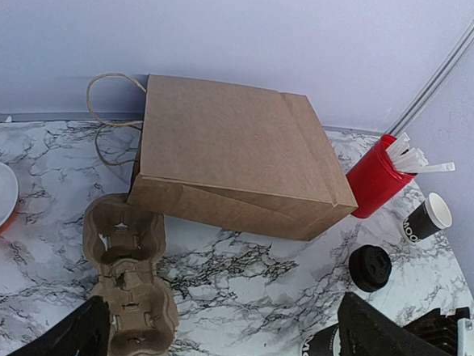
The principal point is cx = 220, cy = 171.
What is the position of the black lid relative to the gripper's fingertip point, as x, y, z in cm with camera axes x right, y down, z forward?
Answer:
(26.4, 10.9, 32.4)
